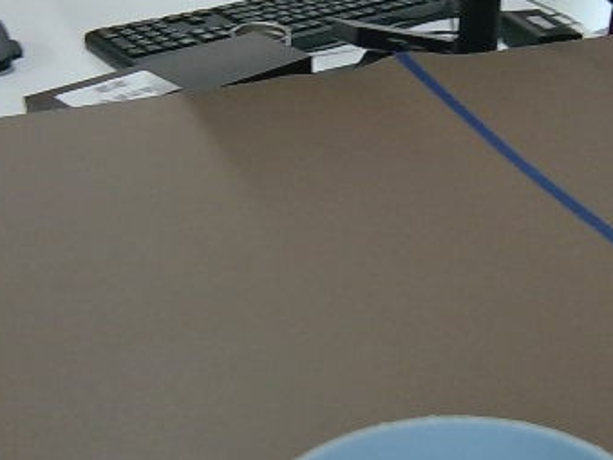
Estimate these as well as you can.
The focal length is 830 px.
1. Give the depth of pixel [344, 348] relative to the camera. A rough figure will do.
0.36 metres or so.
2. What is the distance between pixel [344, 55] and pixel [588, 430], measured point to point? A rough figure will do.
roughly 0.57 metres
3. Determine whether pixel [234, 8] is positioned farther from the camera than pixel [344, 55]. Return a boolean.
True
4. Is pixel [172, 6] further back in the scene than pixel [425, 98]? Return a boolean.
True
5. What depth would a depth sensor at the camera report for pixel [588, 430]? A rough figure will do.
I'd say 0.32 metres.
